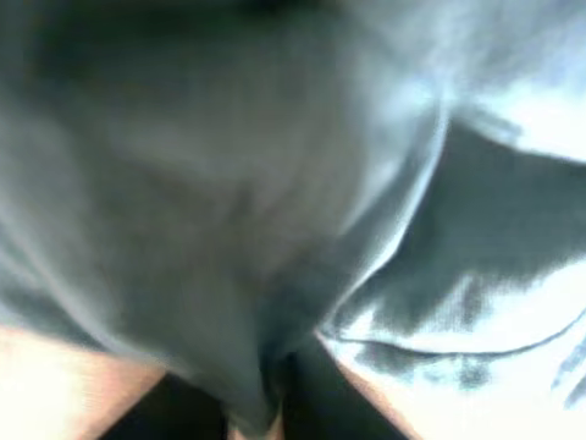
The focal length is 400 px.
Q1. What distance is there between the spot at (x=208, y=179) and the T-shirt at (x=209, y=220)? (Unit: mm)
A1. 12

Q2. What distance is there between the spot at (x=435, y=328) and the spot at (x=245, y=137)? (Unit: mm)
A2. 78

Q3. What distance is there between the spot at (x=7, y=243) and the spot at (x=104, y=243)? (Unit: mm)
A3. 38

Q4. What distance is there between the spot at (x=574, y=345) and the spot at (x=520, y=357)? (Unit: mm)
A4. 15

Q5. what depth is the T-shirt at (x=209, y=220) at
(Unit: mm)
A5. 108

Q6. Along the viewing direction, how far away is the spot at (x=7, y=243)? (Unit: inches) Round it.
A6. 5

